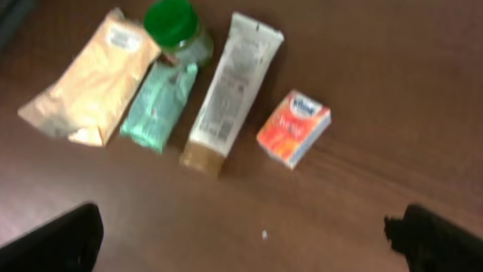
Closer to the jaws, the orange tissue pack @ (x=299, y=120) or is it the packet @ (x=75, y=112)?
the orange tissue pack
